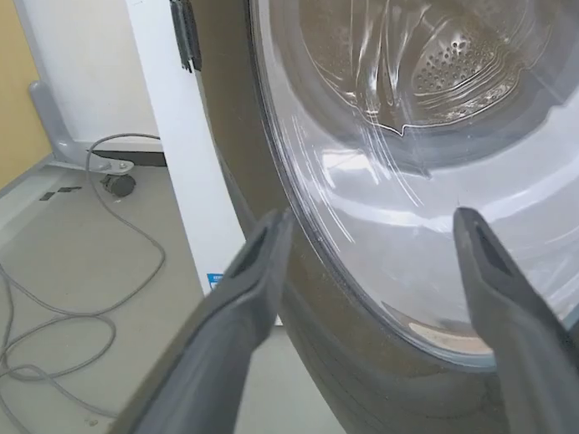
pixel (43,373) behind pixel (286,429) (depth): 0.132 meters
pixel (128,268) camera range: 0.874 meters
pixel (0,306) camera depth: 0.829 meters
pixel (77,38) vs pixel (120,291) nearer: pixel (120,291)
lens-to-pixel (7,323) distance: 0.793 meters
